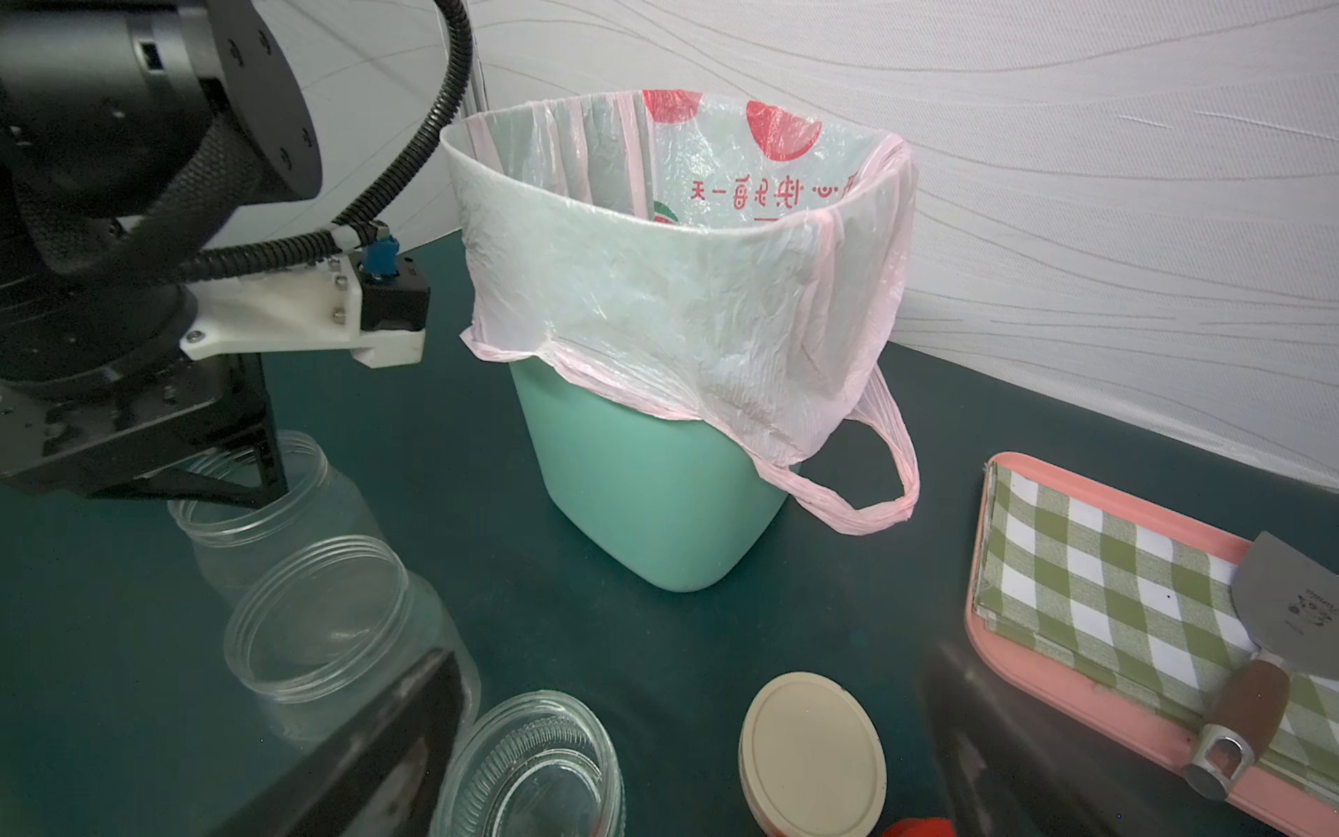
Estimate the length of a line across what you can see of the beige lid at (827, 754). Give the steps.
Physical span ≈ 8.3 cm
Opposite edges: (738, 754), (883, 754)
Span in the image = 883 − 738 = 145 px
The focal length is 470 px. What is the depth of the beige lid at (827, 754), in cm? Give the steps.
Depth = focal length × physical span / span in the image = 470 × 8.3 / 145 = 26.9 cm
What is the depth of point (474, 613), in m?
0.330
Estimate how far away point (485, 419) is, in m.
0.473
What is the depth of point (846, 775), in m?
0.260
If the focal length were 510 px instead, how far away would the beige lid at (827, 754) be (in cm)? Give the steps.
Depth = focal length × physical span / span in the image = 510 × 8.3 / 145 = 29.2 cm
